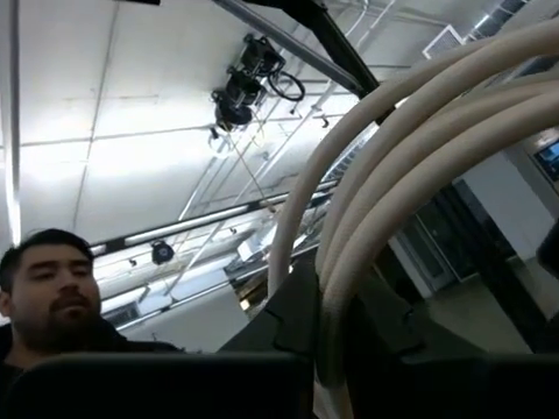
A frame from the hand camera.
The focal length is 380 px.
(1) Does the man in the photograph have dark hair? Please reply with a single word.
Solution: Yes
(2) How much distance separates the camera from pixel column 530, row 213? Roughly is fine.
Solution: 439 centimeters.
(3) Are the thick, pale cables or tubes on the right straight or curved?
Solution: Curved in an arch
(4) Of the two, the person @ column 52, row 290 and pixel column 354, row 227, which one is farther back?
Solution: The person @ column 52, row 290.
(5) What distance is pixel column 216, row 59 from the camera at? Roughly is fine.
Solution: 278 centimeters.
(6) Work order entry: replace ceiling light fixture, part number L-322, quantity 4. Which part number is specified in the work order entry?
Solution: L-322
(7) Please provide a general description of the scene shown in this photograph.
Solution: The photograph looks upward at a tilted angle inside an indoor space with a white ceiling, long light fixtures and dark equipment mounted overhead. Several thick, pale cables or tubes arch across the right side, while a man with dark hair appears at the lower left. Dark, out-of-focus shapes occupy the bottom edge.
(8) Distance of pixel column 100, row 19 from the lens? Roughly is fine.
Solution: 211 centimeters.
